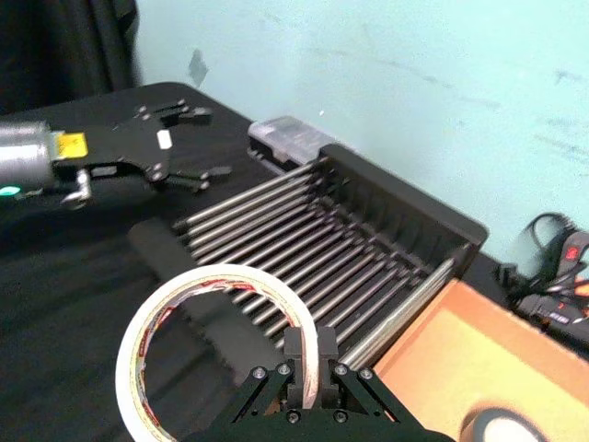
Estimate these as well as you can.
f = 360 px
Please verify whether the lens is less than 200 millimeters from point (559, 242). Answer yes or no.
no
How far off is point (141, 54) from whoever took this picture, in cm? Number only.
94.7
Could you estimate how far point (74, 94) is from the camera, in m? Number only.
0.954
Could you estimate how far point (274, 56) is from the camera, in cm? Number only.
59.5
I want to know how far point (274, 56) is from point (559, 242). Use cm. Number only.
48.3
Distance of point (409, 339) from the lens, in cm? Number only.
32.3
